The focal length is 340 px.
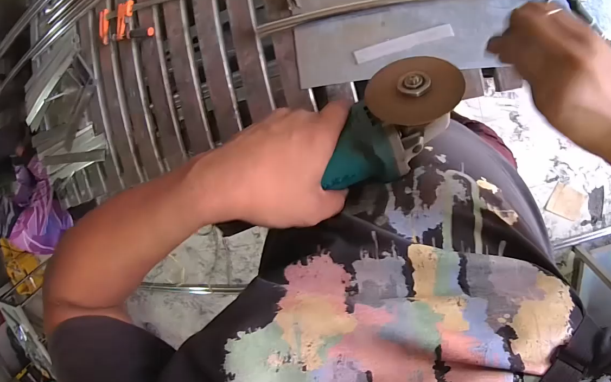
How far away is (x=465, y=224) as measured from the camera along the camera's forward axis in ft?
0.869

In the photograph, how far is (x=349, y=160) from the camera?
29.1cm

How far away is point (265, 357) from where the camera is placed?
0.203 meters

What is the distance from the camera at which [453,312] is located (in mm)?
210

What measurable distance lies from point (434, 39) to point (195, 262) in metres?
1.791

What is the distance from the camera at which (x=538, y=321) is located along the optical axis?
0.179 meters

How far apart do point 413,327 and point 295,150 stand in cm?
15.3

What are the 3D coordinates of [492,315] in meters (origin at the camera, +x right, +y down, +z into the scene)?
(0.126, 0.093, 0.198)

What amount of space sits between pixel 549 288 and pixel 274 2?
595mm

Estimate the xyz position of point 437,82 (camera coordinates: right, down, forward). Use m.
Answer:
(0.111, -0.093, 0.259)

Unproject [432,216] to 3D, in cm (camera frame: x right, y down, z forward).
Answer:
(10.8, 2.3, 27.3)

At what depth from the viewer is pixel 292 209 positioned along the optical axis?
266 mm

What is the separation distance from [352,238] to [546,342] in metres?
0.177

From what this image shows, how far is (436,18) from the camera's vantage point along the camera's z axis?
493 millimetres

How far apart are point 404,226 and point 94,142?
0.802 metres

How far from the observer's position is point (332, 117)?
0.947 ft

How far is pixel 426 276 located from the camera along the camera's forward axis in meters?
0.248
